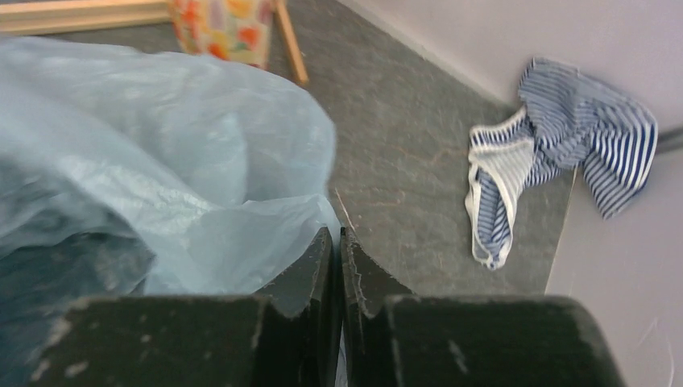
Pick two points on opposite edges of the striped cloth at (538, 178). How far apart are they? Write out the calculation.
Real span ≈ 33.2 cm
Opposite edges: (473, 253), (617, 91)
Span in the image = sqrt((617 - 473)^2 + (253 - 91)^2) = 217 px
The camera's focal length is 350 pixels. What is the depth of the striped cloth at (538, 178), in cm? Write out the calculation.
Distance from the camera = focal length * real span / span in the image = 350 * 33.2 / 217 = 53.5 cm
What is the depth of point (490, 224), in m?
0.561
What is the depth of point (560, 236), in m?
0.616
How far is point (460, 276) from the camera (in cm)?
54.5
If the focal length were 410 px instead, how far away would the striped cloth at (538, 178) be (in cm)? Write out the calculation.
Distance from the camera = focal length * real span / span in the image = 410 * 33.2 / 217 = 62.7 cm
